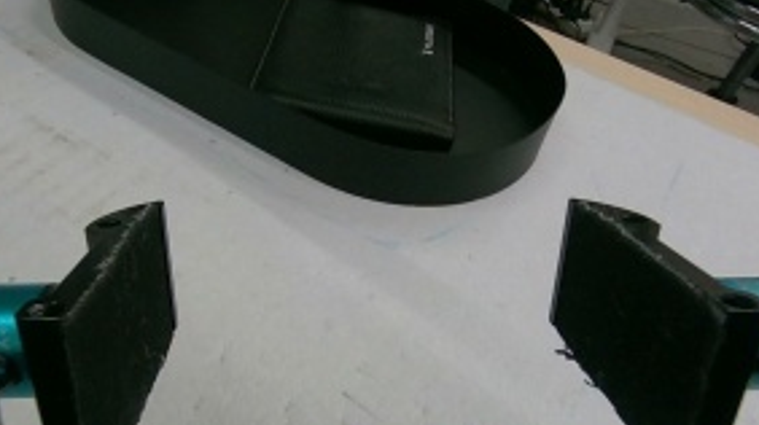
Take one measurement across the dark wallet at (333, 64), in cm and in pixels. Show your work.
Actual span ~ 9.5 cm
Edges: (263, 50), (450, 89)
Span in pixels = sqrt((450 - 263)**2 + (89 - 50)**2) = 191 px
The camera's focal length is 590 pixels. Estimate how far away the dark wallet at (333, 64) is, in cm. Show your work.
Distance from the camera = focal length * actual span / span in pixels = 590 * 9.5 / 191 = 29.3 cm
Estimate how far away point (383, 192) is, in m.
0.250
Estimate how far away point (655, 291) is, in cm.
8.4
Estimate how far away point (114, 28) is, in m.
0.277
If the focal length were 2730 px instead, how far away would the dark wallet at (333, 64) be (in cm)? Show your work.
Distance from the camera = focal length * actual span / span in pixels = 2730 * 9.5 / 191 = 135.8 cm
